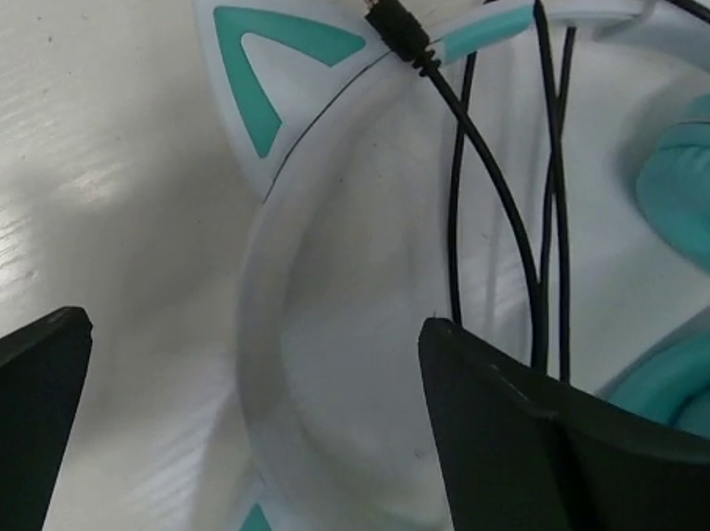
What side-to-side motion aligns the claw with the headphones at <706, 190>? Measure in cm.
11.7 cm to the right
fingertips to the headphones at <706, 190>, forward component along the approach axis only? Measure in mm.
~33 mm
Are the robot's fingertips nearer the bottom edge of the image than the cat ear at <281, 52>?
yes
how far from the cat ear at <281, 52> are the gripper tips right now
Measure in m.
~0.072 m
